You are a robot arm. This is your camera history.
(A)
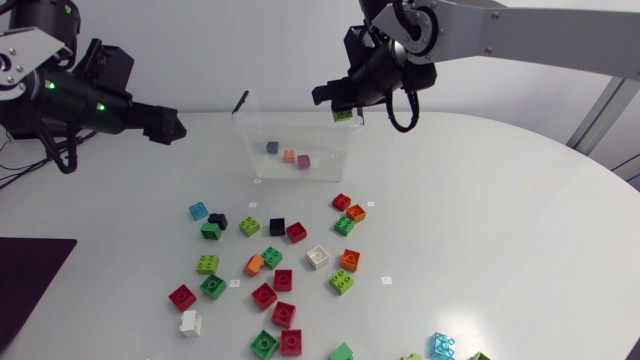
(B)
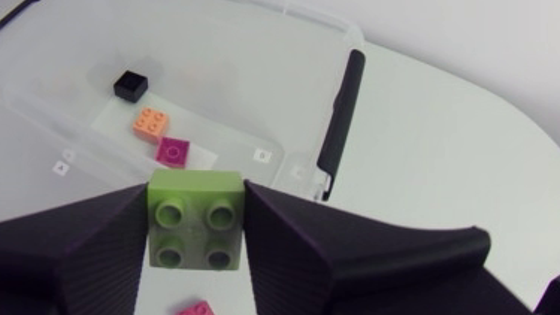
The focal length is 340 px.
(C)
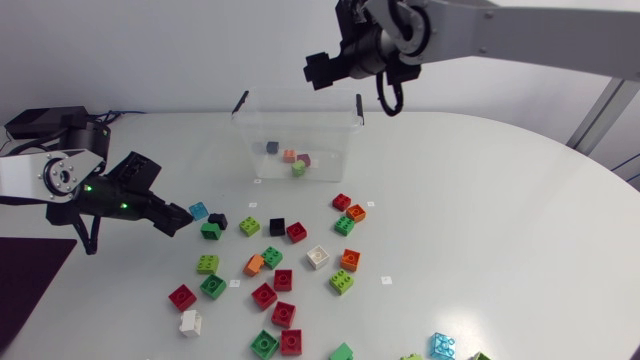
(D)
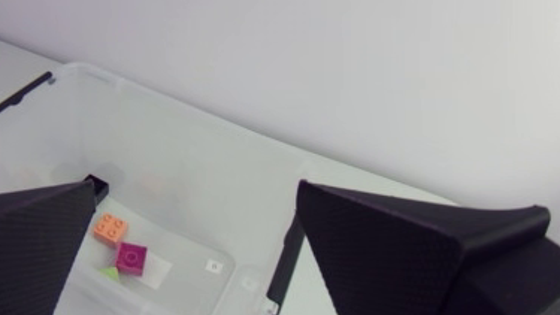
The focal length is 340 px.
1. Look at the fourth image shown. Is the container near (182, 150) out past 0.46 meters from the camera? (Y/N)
N.
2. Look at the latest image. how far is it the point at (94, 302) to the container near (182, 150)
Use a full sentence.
The distance separating the point at (94, 302) and the container near (182, 150) is roughly 0.199 meters.
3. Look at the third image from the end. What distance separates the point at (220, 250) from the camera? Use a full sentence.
The point at (220, 250) sits 0.102 meters from the camera.
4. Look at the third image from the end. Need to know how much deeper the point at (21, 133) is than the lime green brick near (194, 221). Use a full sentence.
The extra depth of the point at (21, 133) over the lime green brick near (194, 221) is 0.237 meters.
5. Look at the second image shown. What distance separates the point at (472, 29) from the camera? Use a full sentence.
The distance between the lens and the point at (472, 29) is 0.467 meters.
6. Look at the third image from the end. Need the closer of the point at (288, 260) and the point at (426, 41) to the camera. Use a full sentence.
Of the point at (288, 260) and the point at (426, 41), the one in front from the camera's view is the point at (288, 260).
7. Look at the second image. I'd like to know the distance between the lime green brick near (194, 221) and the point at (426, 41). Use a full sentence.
A straight line from the lime green brick near (194, 221) to the point at (426, 41) would be 0.538 meters long.
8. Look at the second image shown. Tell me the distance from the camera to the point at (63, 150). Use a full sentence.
Along the camera's viewing axis, the point at (63, 150) is 0.341 meters out.
